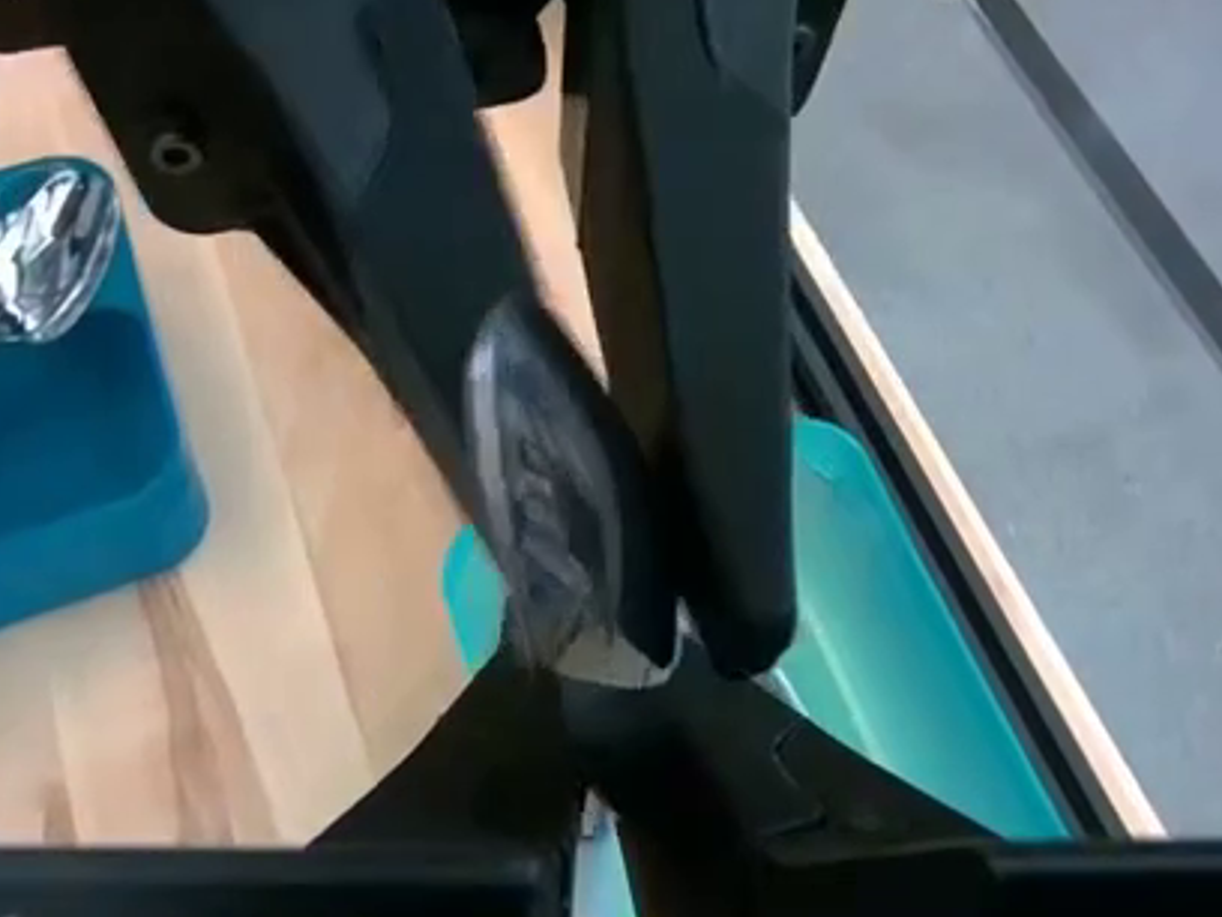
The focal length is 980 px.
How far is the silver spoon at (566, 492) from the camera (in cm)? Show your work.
Actual size: about 1.1 cm
Opposite edges: (484, 514), (643, 473)
Size in the image = sqrt((643 - 484)^2 + (514 - 473)^2) = 164 px
Depth = focal length * actual size / size in the image = 980 * 1.1 / 164 = 6.6 cm
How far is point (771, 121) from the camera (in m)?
0.070
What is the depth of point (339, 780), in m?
0.297
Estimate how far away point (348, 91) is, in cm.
6.8
